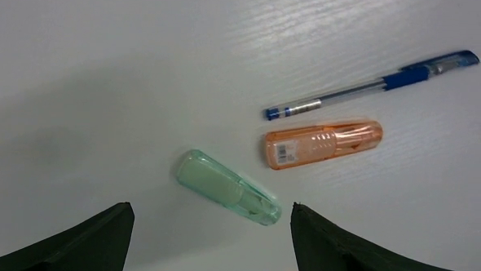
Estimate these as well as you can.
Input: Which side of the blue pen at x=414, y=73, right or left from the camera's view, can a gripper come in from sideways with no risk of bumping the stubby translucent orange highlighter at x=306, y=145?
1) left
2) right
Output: 2
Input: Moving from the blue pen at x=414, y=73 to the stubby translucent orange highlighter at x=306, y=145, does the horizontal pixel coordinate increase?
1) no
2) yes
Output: 1
